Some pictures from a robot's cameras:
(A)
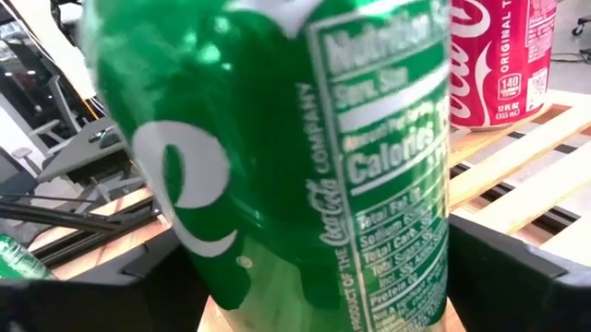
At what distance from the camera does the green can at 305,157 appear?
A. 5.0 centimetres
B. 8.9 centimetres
A
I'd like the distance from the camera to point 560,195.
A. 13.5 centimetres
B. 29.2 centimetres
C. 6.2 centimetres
A
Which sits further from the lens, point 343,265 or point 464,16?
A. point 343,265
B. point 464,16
B
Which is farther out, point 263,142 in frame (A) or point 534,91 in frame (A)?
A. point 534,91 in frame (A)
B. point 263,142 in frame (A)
A
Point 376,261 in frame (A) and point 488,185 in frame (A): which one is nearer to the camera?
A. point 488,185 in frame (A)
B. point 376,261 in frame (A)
B
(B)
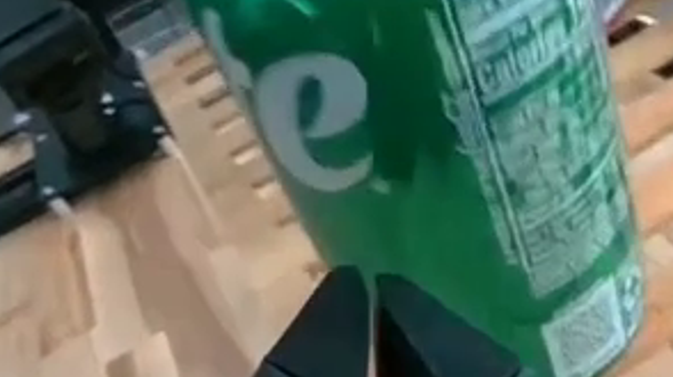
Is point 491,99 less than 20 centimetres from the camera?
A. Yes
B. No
A
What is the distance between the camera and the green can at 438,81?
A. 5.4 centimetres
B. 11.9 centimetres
B
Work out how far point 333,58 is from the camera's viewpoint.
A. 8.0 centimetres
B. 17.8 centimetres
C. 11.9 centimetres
C
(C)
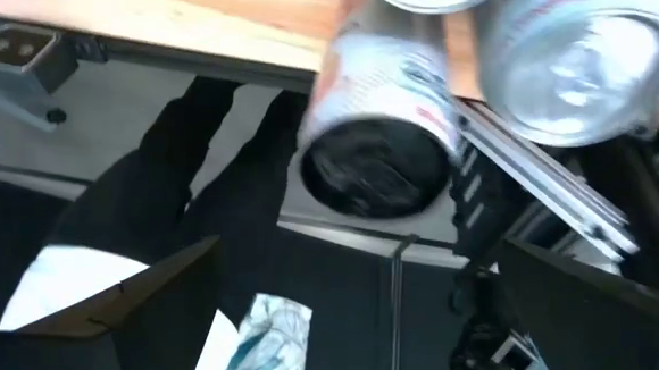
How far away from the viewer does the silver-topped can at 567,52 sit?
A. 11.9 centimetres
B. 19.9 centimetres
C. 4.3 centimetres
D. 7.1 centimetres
A
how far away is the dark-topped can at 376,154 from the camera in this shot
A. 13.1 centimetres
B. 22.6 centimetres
A
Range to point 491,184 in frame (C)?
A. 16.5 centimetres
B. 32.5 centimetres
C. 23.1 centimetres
B
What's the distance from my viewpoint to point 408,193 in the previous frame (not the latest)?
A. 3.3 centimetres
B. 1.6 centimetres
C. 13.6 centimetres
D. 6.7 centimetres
C
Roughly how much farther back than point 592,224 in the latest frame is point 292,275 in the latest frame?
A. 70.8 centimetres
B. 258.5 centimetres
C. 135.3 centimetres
C
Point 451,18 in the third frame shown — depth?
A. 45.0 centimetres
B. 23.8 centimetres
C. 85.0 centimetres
B
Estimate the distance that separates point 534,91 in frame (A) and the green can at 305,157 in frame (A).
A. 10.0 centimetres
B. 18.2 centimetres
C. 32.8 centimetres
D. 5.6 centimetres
B
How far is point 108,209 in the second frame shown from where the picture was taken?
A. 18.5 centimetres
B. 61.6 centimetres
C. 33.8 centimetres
B
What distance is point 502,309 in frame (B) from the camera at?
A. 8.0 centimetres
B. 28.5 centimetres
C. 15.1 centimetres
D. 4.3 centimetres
C
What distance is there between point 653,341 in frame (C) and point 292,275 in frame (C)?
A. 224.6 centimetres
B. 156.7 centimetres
B
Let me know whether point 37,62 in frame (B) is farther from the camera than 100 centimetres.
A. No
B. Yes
A
